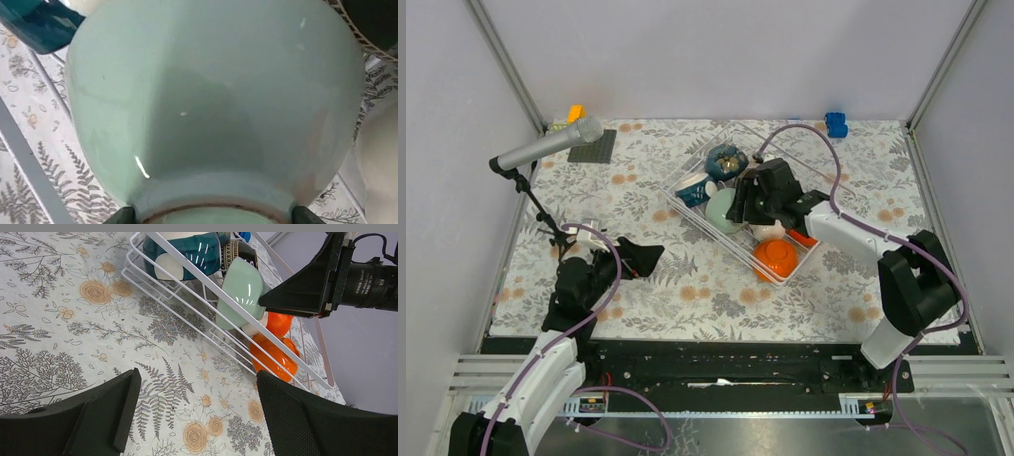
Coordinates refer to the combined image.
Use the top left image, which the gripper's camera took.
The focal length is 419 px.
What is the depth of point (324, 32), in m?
0.127
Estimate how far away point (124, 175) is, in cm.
13.4
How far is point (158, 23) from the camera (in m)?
0.121
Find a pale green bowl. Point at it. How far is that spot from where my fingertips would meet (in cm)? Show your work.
Where the fingertips would meet: pixel (215, 215), depth ≈ 14.9 cm
Pale green bowl: pixel (210, 92), depth ≈ 12.0 cm
Ahead = object depth - fingertip depth = 12.0 - 14.9 = -2.9 cm
Right of the fingertips ≈ -0.1 cm
Down from the fingertips ≈ -3.9 cm
Distance = √(ahead² + right² + down²) = √((-2.9)² + (-0.1)² + (-3.9)²) = 4.9 cm
